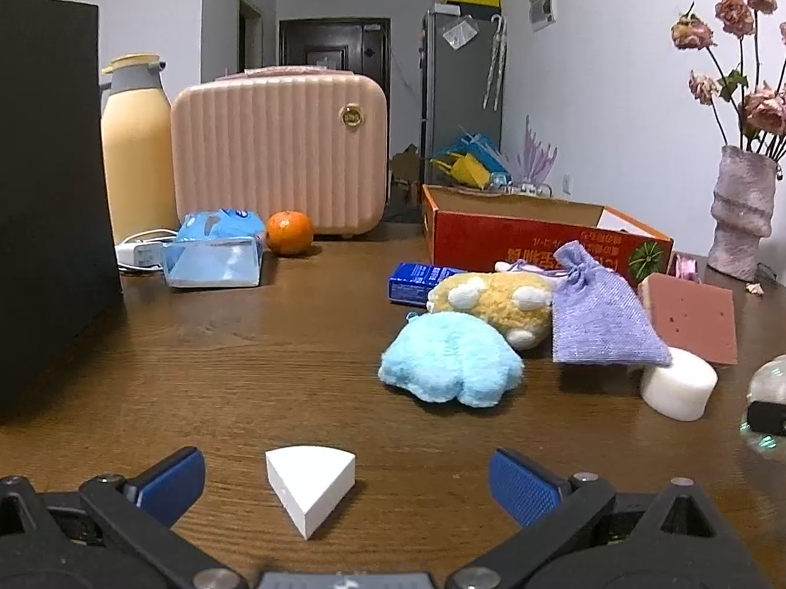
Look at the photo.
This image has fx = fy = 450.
From the lens, the small white wedge-shaped sponge is about 0.194 m away.
Measured across, the small white wedge-shaped sponge comes to 0.038 m.
